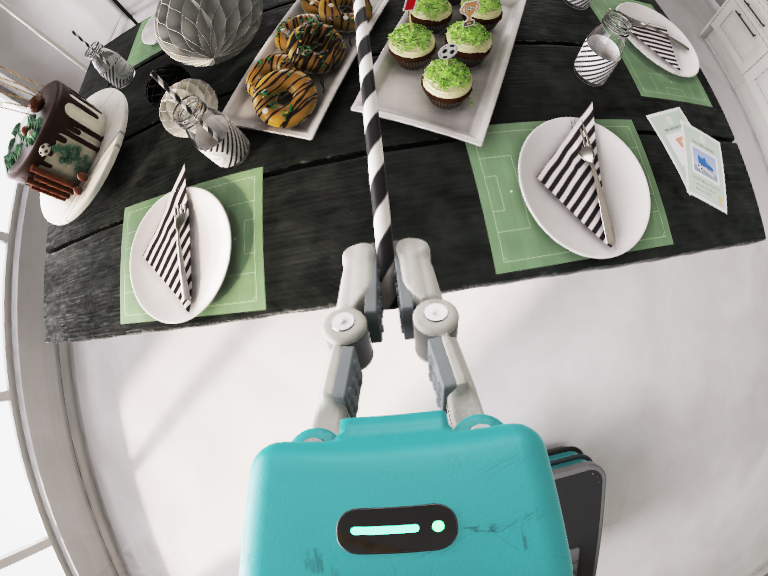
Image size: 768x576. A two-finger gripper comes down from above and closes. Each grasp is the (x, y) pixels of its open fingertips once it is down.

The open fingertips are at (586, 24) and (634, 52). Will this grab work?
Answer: Yes

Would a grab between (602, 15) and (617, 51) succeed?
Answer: Yes

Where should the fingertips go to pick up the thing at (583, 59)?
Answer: [[591, 22], [630, 47]]

